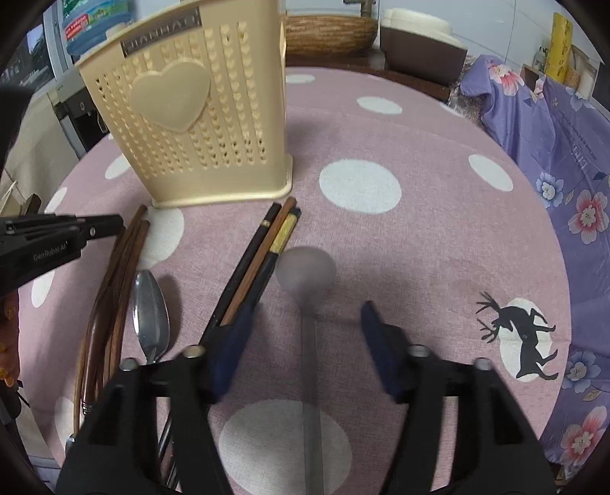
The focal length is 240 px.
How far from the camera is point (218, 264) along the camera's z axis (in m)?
0.15

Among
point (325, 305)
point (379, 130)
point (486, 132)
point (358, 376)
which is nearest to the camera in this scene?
point (358, 376)

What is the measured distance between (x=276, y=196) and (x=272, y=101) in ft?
0.25

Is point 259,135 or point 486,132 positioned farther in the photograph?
point 486,132

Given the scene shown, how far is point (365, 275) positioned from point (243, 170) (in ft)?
0.36

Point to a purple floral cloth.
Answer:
[564, 160]

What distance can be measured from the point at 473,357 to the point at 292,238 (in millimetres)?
146

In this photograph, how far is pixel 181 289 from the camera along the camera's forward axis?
139 millimetres

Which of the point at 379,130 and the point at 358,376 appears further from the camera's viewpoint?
the point at 379,130

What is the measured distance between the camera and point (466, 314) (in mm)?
123

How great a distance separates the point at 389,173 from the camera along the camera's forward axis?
198 mm

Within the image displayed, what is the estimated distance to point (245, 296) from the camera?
0.13 m

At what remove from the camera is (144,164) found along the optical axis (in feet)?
0.47

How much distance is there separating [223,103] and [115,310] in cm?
15.9

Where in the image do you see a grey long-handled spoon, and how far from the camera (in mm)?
(307, 274), 144 mm

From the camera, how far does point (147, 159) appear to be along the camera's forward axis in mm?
139

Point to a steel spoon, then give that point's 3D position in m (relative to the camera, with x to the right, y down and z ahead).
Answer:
[151, 312], at (-0.091, 0.039, 0.112)

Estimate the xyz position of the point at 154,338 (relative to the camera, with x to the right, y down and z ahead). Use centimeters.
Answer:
(-8.9, 5.5, 10.9)

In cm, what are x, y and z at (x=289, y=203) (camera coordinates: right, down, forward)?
(-1.2, -3.1, 17.1)

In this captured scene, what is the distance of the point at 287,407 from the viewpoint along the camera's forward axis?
101 mm
